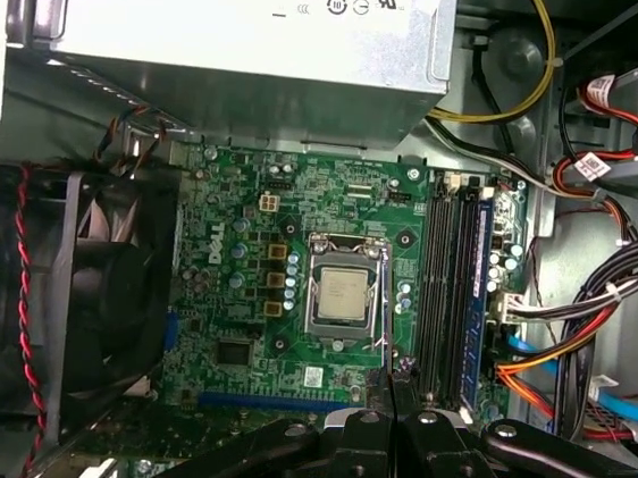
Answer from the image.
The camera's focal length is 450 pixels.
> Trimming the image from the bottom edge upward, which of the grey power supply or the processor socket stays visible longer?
the grey power supply
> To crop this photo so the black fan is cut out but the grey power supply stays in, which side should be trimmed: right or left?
left
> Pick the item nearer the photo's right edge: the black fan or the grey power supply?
the grey power supply
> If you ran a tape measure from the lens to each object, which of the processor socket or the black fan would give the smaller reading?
the black fan
